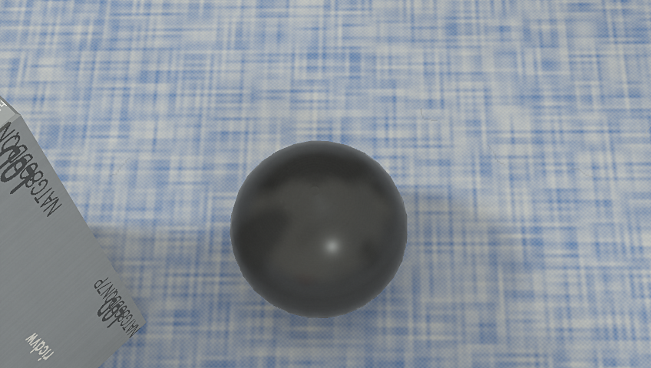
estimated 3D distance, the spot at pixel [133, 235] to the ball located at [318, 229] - 105 millimeters
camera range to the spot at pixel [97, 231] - 437 millimeters
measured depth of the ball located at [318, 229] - 364 millimeters
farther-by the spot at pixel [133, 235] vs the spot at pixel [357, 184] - 64 millimeters
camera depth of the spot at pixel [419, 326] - 414 millimeters
